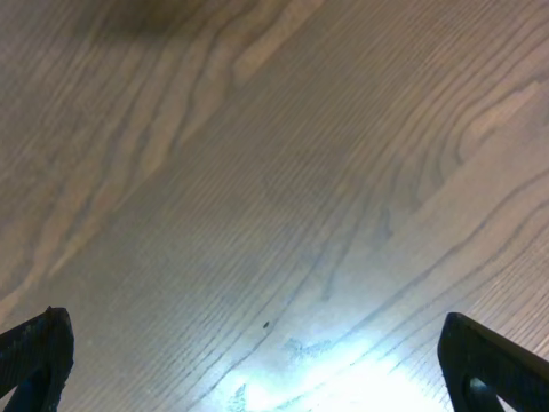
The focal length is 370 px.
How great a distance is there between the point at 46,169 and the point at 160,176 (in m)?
0.09

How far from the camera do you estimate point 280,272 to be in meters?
0.32

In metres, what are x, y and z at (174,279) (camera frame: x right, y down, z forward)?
(-0.084, 0.062, 0.308)

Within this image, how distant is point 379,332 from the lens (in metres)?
0.33

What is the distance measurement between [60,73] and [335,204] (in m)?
0.25

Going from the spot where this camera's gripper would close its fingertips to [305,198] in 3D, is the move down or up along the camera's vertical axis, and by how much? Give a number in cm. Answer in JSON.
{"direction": "up", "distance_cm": 4.1}

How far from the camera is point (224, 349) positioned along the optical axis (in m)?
0.32

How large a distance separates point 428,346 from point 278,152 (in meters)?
0.22

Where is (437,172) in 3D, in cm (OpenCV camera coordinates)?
(14.0, -2.9, 32.5)

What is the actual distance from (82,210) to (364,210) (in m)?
0.23

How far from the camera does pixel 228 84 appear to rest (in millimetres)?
302

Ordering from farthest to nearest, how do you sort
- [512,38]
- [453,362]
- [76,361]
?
[512,38], [76,361], [453,362]

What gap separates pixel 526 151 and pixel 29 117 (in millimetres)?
421

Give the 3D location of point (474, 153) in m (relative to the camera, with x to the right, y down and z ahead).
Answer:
(0.172, -0.045, 0.328)

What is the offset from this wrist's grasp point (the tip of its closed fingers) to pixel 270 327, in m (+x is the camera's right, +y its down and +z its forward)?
(0.001, 0.070, 0.224)

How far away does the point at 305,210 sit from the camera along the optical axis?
1.035 feet

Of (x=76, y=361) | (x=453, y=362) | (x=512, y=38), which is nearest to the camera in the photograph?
(x=453, y=362)

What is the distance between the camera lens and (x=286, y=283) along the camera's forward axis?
12.51 inches

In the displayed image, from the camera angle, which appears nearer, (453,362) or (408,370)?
(453,362)

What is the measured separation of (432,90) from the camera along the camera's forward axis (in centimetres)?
32.0

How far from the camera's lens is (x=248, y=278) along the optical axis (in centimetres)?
31.4

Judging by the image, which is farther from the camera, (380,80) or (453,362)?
(380,80)

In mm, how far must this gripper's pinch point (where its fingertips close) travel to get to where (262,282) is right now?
223

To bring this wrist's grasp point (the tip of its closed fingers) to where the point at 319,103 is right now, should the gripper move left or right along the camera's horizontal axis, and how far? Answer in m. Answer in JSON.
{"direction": "right", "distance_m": 0.042}

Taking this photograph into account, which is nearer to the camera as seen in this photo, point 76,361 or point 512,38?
point 76,361

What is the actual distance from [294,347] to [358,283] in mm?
78

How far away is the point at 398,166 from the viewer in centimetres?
32.1
